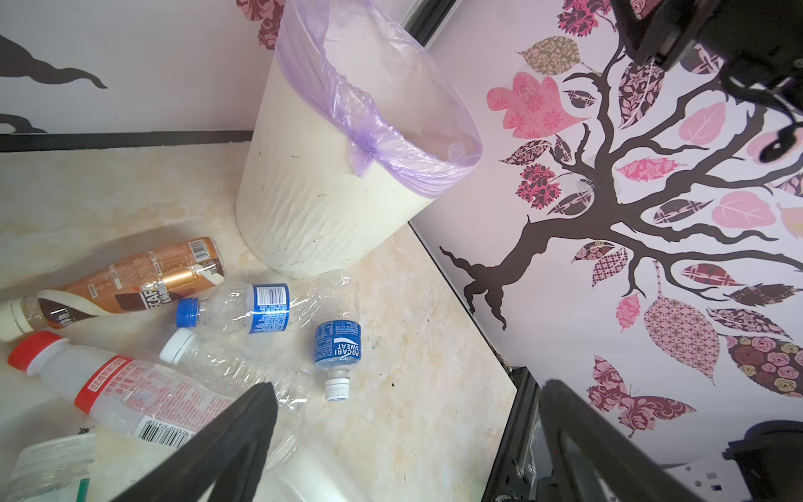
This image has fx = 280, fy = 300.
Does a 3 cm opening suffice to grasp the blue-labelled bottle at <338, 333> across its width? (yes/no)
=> No.
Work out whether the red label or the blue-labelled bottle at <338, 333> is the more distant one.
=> It would be the blue-labelled bottle.
